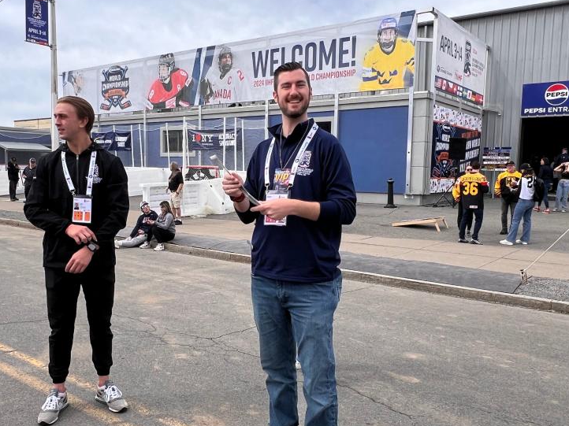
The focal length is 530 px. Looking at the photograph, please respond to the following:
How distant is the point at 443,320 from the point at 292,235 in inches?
166

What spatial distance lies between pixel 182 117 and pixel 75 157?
901 inches

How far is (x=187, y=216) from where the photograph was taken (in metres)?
16.5

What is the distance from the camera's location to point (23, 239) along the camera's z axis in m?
11.8

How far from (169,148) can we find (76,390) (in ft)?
76.1

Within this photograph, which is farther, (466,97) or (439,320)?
(466,97)

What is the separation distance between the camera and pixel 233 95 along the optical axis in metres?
23.5

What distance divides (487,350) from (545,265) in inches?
187

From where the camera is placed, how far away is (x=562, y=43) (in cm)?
2401

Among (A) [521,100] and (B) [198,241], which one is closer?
(B) [198,241]

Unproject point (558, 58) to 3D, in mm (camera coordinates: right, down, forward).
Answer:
(12060, -6810, 24133)

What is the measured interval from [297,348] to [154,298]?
4399 millimetres

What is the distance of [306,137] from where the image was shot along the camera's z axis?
2.63m

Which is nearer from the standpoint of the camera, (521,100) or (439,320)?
(439,320)

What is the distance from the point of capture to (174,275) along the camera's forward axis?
830 centimetres

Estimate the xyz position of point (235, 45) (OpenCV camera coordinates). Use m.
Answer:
(-2.14, -7.24, 23.03)

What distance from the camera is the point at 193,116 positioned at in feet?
82.3

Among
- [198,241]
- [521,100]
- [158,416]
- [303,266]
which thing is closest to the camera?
[303,266]

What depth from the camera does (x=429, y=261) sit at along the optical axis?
370 inches

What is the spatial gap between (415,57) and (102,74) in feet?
58.2

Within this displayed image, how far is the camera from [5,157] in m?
45.3

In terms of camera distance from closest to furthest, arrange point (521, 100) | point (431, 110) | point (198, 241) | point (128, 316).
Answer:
point (128, 316), point (198, 241), point (431, 110), point (521, 100)

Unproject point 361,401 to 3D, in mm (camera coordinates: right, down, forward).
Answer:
(551, 1356, 3839)
